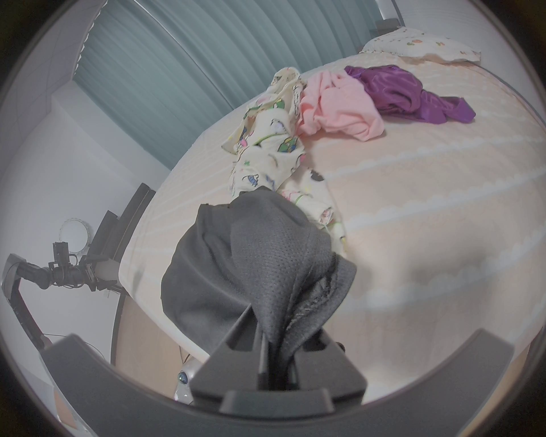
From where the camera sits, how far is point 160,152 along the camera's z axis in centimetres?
187.6

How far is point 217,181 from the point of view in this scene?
36.2 cm

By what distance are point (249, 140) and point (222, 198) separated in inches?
5.74

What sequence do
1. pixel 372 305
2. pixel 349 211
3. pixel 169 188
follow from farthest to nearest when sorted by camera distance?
pixel 169 188 → pixel 349 211 → pixel 372 305

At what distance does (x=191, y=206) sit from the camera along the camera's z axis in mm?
373

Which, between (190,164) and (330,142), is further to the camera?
(190,164)

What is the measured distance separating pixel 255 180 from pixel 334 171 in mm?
108

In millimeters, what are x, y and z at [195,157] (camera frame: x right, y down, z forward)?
(-423, -337, 712)

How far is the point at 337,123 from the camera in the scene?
0.185m

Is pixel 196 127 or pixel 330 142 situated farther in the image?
pixel 196 127

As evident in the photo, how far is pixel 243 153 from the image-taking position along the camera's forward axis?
180mm

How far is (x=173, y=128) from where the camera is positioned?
5.044ft

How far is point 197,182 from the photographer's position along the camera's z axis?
452mm

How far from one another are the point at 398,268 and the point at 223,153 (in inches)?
21.01

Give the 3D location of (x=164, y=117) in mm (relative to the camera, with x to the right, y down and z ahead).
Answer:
(-1395, -1301, 1379)

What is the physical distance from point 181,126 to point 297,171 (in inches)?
83.29

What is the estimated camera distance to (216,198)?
1.040ft

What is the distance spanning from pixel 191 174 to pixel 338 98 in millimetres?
588

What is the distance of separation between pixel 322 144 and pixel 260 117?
11.1 centimetres

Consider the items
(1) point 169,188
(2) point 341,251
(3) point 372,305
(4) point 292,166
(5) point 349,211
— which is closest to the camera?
(3) point 372,305

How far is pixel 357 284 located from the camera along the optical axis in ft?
0.357

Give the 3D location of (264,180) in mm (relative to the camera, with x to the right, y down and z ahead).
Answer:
(-10, -48, 180)
